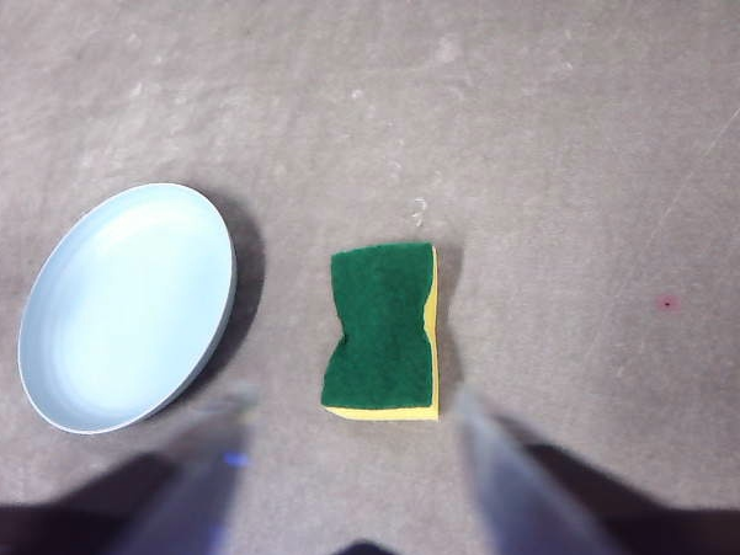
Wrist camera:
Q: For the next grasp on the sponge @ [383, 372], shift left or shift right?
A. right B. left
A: A.
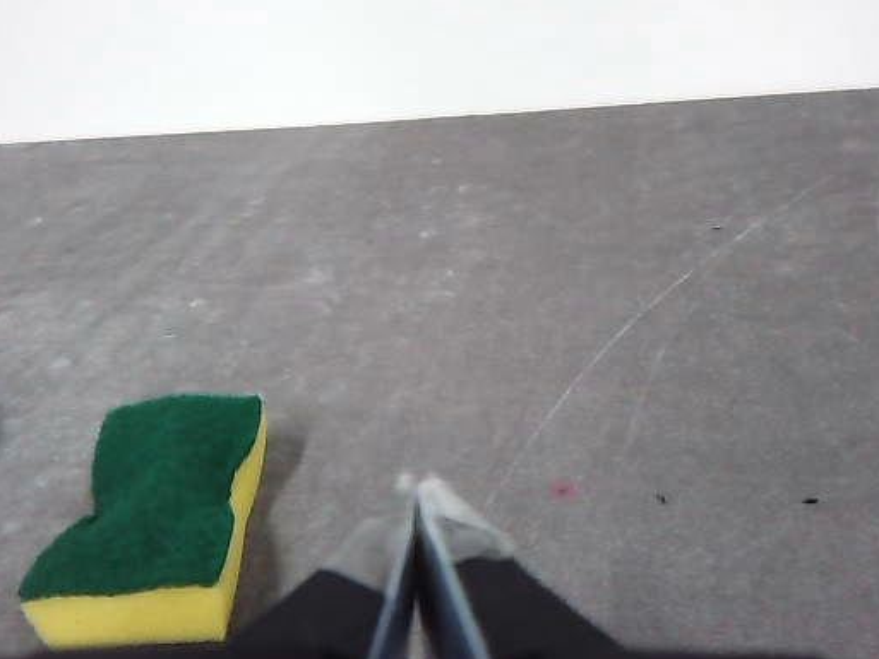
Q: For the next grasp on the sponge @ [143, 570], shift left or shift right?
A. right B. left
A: B.
